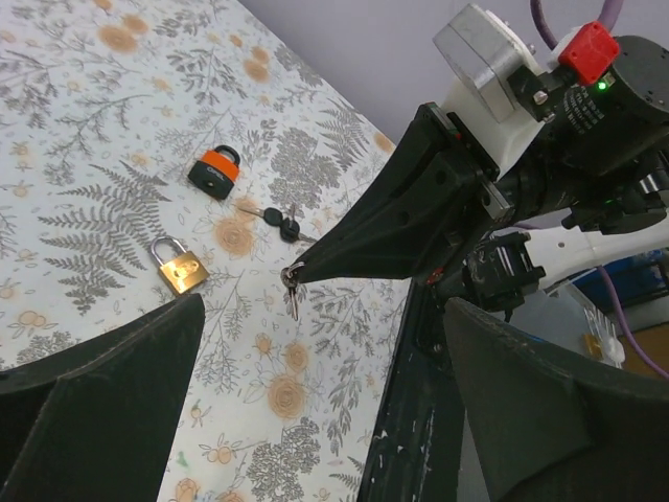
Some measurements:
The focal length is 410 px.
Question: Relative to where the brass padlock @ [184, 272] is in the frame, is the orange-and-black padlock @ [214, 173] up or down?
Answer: Up

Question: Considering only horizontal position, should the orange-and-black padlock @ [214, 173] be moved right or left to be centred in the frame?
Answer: Right

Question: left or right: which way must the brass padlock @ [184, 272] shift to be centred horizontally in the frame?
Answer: Right

